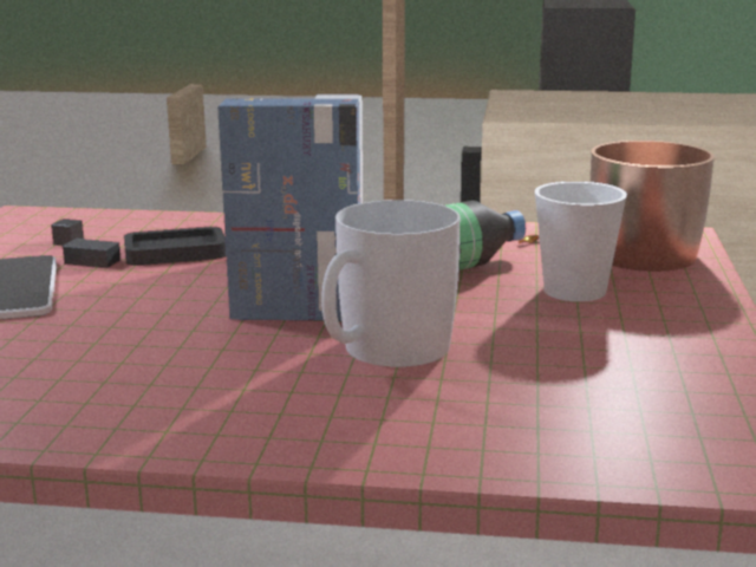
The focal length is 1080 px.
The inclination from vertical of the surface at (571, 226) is 7°.
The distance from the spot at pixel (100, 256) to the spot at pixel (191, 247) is 0.089m.
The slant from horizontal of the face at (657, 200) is 88°.
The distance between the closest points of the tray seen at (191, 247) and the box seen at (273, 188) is 0.138m.
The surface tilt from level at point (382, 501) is 90°.
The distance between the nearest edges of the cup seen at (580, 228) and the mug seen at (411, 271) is 0.121m.
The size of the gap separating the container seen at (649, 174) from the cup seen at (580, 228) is 0.038m.
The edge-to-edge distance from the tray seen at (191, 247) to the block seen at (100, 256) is 0.004m.
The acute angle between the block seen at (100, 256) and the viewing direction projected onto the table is 74°.
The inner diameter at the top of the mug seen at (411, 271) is 0.094m.
